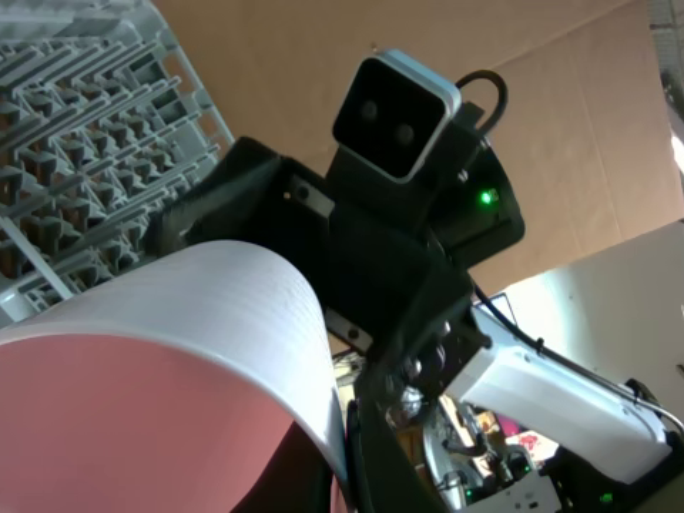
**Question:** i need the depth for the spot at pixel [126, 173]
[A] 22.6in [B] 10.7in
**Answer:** [A]

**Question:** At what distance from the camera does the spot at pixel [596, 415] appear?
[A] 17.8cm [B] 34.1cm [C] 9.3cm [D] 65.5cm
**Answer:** [B]

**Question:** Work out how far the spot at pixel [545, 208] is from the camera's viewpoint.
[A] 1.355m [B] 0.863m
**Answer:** [B]

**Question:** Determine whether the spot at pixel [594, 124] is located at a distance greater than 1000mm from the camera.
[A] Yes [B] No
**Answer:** [B]

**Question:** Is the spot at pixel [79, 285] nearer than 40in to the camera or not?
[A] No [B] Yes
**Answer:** [B]

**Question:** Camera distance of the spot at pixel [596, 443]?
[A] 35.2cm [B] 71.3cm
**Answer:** [A]

